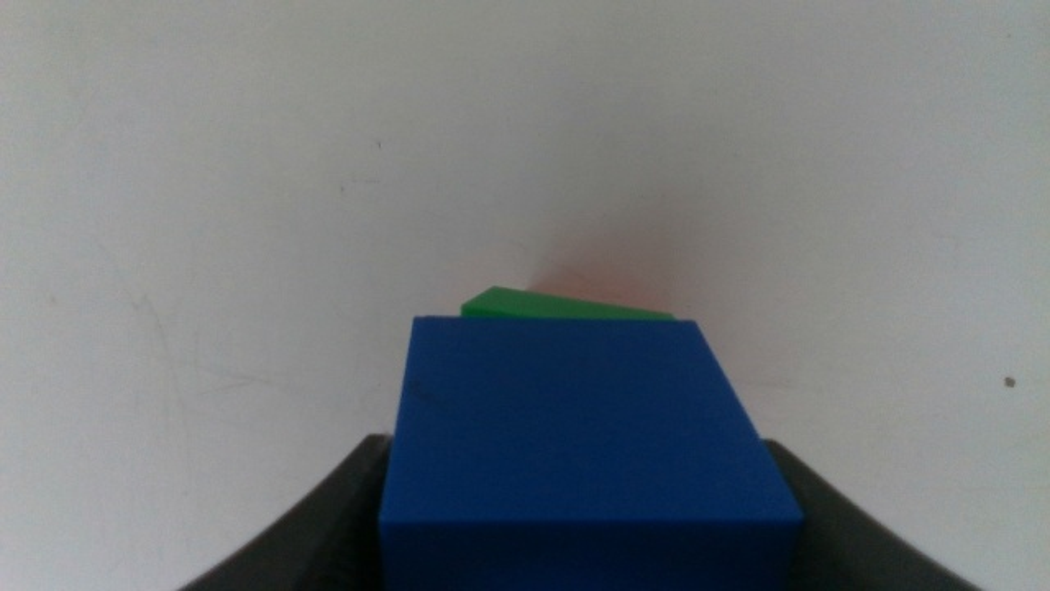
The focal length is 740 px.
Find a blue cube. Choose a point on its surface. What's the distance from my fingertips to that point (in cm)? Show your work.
Where the fingertips would meet: at (566, 491), depth ≈ 11.9 cm
Blue cube: at (584, 476), depth ≈ 10.8 cm
Forward = object depth - fingertip depth = 10.8 - 11.9 = -1.1 cm
Right of the fingertips ≈ 0.2 cm
Down from the fingertips ≈ -0.5 cm
Total distance = sqrt(forward^2 + right^2 + down^2) = sqrt((-1.1)^2 + 0.2^2 + (-0.5)^2) = 1.2 cm
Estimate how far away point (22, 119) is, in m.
0.26
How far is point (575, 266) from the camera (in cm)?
25.1
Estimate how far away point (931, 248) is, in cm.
24.9
